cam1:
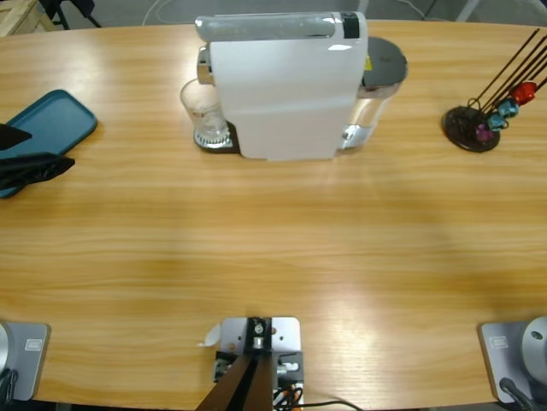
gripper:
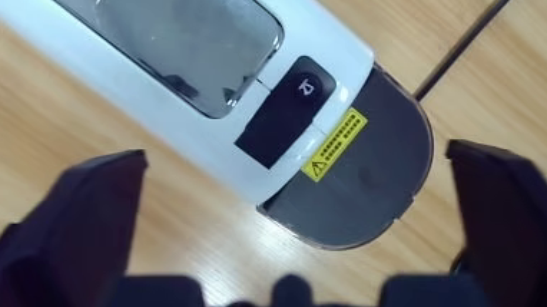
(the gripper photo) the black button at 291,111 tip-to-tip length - 1.9 in
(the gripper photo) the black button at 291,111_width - 0.8 in
